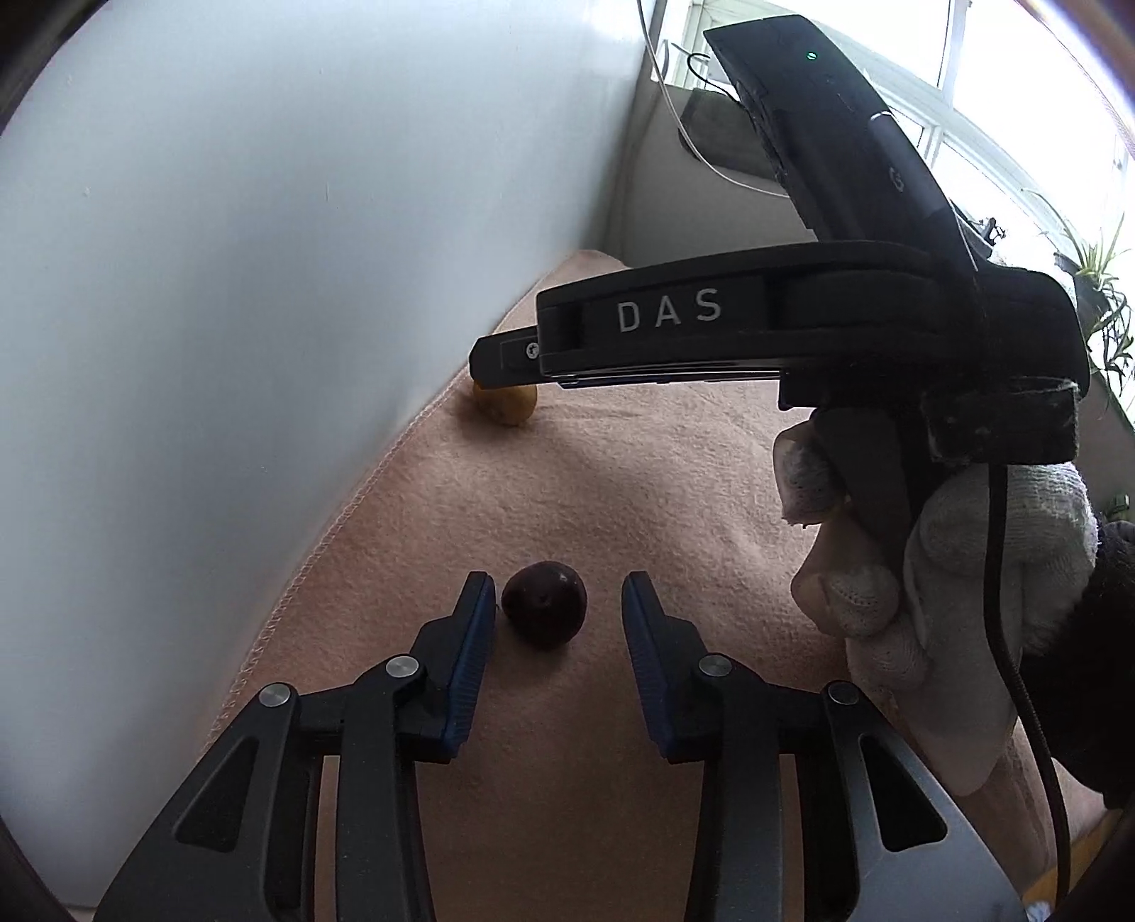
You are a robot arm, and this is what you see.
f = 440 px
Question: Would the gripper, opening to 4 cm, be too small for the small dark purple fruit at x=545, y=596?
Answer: no

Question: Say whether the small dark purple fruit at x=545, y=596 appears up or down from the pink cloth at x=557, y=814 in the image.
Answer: up

